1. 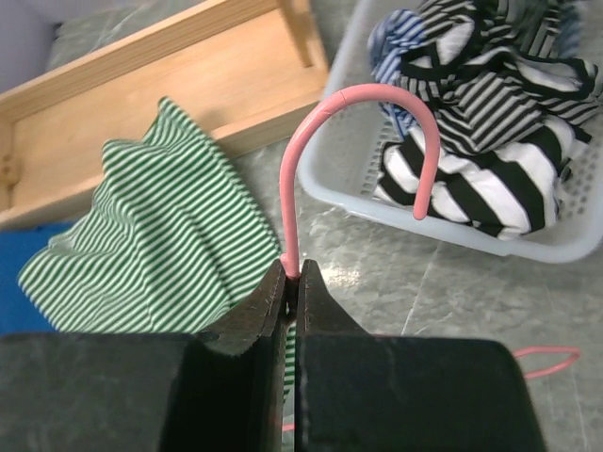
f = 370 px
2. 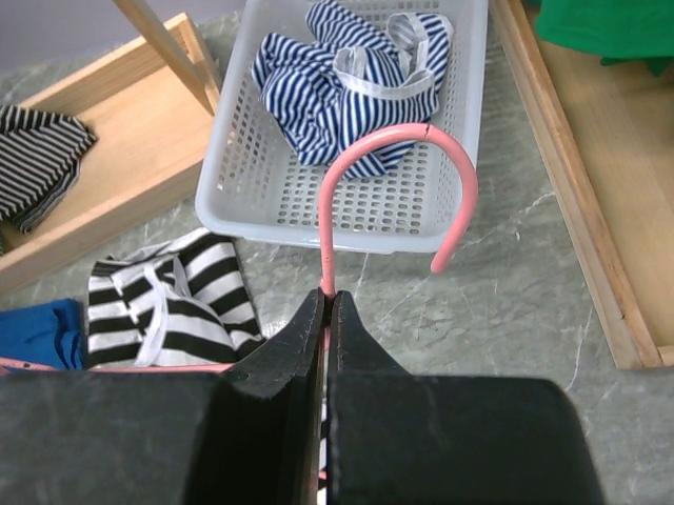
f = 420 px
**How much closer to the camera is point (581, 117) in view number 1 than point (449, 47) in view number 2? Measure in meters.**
0.204

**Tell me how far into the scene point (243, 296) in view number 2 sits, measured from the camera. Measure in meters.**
0.475

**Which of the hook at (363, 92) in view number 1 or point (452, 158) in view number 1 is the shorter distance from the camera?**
hook at (363, 92) in view number 1

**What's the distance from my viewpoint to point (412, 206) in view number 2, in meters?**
0.469

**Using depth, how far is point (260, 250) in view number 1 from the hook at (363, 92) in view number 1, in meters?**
0.377

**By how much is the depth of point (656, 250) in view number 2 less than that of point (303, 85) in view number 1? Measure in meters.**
0.108

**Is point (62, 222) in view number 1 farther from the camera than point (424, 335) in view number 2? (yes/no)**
Yes.

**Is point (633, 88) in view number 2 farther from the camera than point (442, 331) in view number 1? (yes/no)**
Yes.

